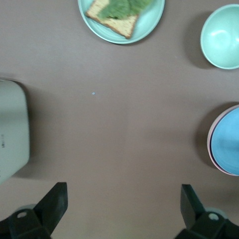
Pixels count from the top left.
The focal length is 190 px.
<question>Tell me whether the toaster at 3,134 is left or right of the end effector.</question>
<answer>That's left.</answer>
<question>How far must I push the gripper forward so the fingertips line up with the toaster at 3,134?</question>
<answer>Looks like 26.0 cm.</answer>
